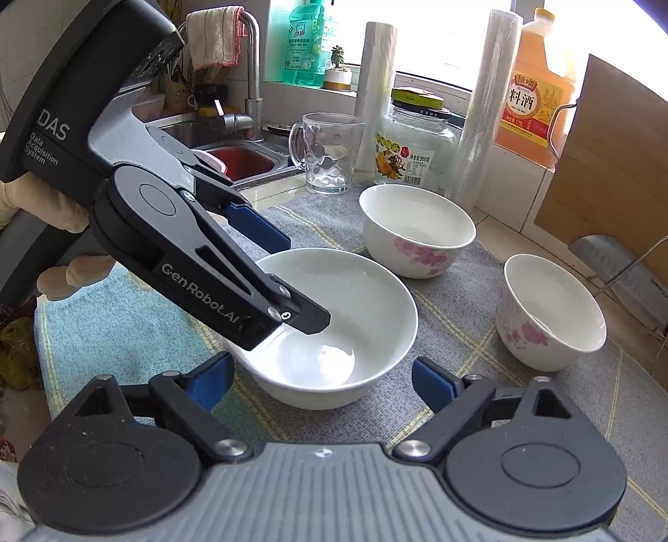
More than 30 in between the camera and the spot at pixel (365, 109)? No.
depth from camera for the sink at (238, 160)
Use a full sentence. The picture puts the sink at (238, 160) at a depth of 20 in.
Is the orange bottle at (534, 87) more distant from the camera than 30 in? No.
